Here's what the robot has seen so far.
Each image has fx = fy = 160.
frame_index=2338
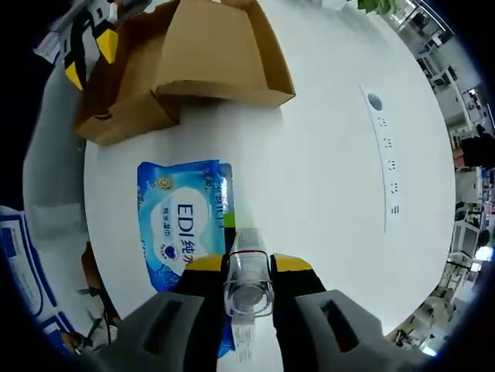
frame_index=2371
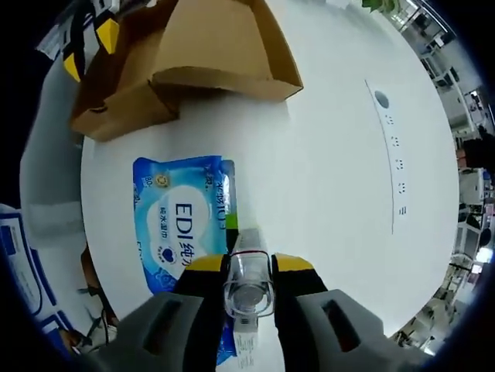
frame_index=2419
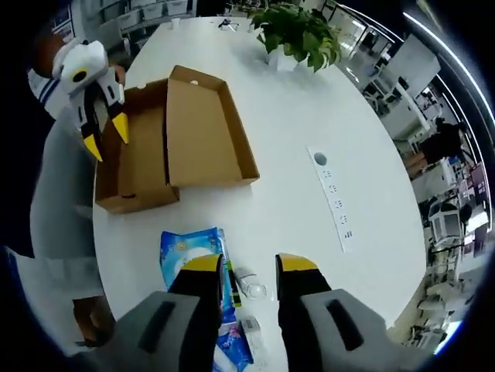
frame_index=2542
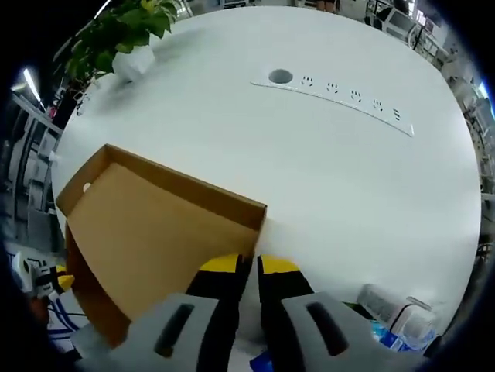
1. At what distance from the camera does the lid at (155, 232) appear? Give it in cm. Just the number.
16.9
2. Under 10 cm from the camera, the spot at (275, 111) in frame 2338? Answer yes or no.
no
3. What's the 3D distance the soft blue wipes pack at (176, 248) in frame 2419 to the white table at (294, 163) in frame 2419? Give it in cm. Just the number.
31.7
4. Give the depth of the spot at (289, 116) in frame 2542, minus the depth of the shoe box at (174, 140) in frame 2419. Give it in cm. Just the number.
-5.7
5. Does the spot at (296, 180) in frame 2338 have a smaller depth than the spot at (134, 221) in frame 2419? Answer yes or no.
yes
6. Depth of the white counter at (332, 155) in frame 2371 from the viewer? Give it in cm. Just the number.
19.5
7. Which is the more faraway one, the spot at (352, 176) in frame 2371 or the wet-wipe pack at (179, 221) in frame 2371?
spot at (352, 176) in frame 2371
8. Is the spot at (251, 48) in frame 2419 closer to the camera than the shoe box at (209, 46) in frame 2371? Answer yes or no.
no
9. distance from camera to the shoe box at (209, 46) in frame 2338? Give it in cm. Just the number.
15.9
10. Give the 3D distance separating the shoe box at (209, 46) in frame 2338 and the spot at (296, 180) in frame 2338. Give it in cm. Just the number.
22.0
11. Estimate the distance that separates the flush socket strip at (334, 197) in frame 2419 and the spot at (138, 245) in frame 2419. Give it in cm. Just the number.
46.1
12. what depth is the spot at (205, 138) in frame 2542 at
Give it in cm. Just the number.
21.8
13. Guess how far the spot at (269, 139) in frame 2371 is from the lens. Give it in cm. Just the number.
19.5
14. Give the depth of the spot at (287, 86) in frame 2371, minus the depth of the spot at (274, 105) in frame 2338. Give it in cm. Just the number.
-4.6
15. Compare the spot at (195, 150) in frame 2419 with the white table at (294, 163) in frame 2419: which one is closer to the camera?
spot at (195, 150) in frame 2419
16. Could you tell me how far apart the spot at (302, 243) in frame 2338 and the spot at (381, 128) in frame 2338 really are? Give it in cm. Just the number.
25.8
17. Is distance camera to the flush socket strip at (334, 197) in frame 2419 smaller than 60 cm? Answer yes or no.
yes
